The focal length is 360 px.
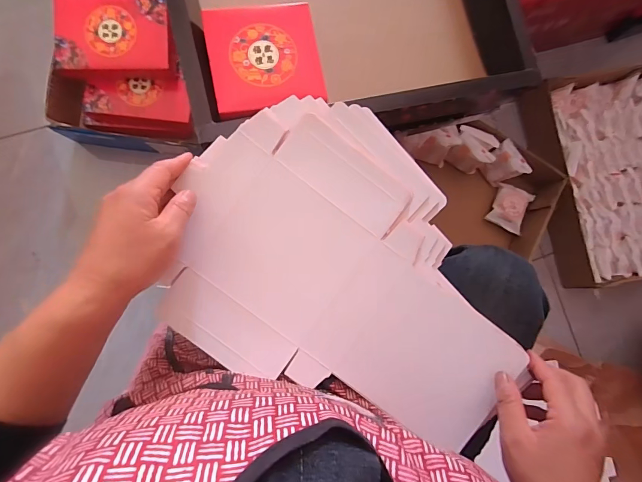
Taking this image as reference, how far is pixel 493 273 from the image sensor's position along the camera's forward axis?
0.356 metres

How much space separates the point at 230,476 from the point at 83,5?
78.2cm

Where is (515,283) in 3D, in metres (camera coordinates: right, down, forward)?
(0.194, 0.042, 0.355)

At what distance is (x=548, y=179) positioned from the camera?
0.776 meters

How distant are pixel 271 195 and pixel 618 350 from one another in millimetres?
1130

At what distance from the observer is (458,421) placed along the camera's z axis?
0.339 metres

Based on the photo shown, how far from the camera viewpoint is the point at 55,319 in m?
0.229

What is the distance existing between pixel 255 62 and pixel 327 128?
0.156 metres

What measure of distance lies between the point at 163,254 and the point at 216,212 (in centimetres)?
7.8

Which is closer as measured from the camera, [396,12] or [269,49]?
[269,49]

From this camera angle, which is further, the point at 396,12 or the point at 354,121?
the point at 396,12

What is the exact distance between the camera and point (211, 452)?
0.158m

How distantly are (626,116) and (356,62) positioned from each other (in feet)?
2.051

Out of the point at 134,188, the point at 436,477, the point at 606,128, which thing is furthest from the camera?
the point at 606,128

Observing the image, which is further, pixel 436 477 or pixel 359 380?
pixel 359 380

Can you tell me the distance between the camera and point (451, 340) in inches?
13.67

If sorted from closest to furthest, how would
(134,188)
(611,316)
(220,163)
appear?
(134,188)
(220,163)
(611,316)

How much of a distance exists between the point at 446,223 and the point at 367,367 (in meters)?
0.635

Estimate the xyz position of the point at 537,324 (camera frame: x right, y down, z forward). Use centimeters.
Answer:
(22.4, 8.7, 37.0)

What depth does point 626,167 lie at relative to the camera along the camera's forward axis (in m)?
0.775

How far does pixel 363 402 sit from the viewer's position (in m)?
0.344

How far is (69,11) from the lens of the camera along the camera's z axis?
62.1 cm

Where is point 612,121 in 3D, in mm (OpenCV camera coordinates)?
(641, -261, 785)
